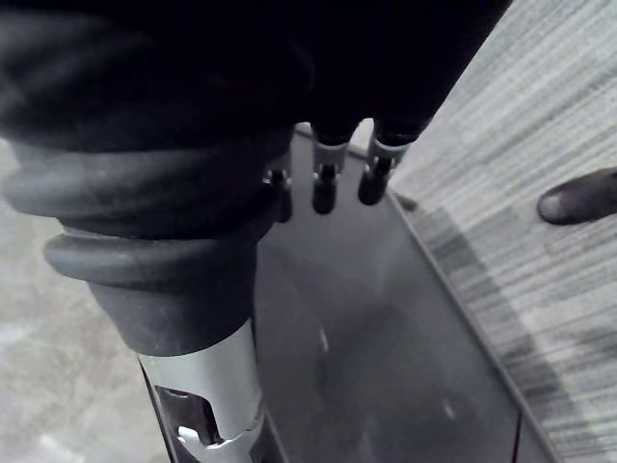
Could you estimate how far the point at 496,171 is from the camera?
553 mm
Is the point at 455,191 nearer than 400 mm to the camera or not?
Nope
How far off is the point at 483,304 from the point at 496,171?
260 mm
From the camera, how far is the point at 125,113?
42 mm
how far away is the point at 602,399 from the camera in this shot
472 mm
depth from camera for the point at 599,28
443 mm
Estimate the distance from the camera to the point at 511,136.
534 mm
